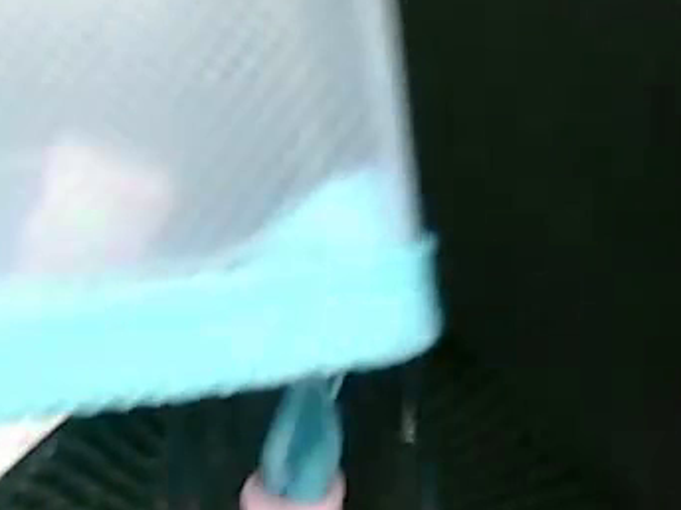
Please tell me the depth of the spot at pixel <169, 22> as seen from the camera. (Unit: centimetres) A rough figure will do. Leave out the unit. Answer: 13
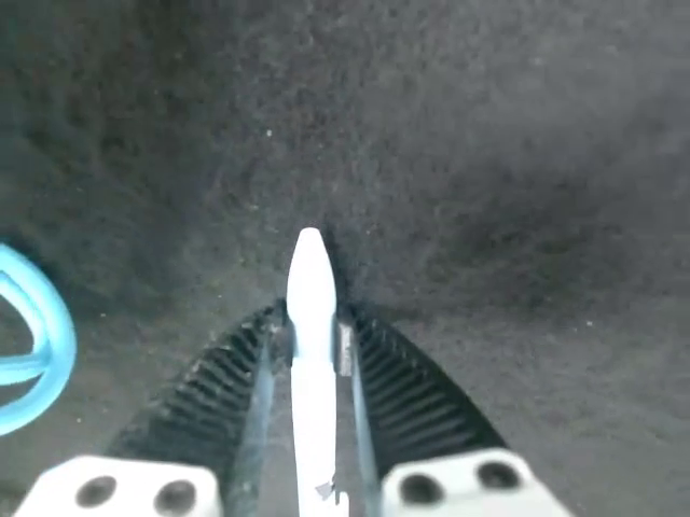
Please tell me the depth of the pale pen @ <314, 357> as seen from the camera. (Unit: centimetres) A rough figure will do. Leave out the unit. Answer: 13
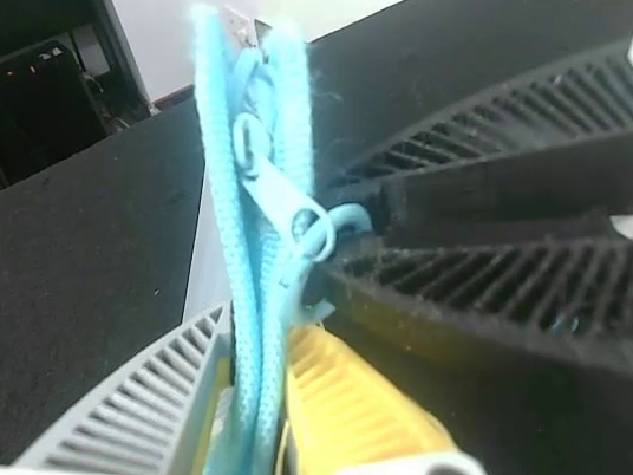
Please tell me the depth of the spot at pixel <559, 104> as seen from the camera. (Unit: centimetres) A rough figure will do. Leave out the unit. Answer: 10
